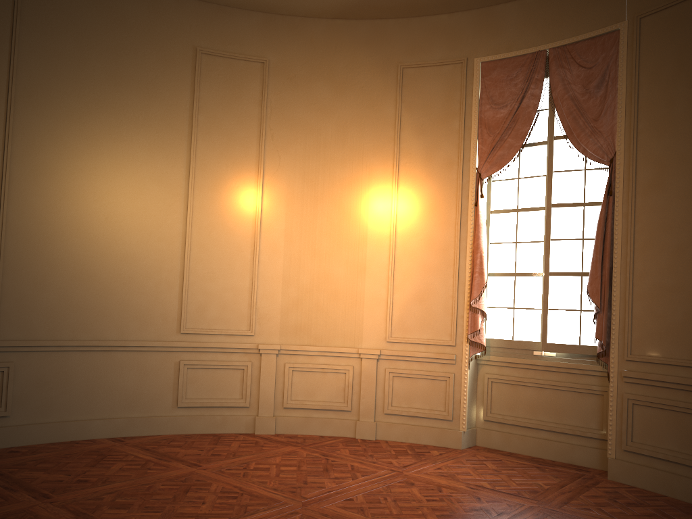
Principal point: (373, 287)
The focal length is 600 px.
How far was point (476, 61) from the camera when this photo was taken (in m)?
5.82

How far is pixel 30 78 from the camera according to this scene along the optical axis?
510 cm

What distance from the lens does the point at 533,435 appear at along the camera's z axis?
18.2ft

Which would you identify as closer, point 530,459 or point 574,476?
point 574,476

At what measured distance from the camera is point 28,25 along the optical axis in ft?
16.7

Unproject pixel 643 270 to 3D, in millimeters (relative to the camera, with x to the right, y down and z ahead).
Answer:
(2130, -130, 4729)

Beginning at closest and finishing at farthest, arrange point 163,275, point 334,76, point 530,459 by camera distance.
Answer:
point 530,459, point 163,275, point 334,76

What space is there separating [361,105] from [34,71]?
2961 mm

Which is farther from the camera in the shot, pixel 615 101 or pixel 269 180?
pixel 269 180

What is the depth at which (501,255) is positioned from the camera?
19.2ft

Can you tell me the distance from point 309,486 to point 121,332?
98.7 inches

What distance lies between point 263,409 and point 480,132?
11.3ft

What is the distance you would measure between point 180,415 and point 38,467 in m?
1.50

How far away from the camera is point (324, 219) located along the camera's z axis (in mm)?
6109

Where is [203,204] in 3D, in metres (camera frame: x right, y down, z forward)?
(-1.68, -0.82, 5.91)

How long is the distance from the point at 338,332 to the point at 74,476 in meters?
2.68

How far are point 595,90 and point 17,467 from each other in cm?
546

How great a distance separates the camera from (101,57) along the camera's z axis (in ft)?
18.0

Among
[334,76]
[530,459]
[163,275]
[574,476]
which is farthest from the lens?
[334,76]

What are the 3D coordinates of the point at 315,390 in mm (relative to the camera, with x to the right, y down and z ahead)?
(-582, 1046, 6043)

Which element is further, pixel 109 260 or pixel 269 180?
pixel 269 180

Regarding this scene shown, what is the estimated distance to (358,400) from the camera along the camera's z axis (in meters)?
6.00

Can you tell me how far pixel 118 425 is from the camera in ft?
18.1
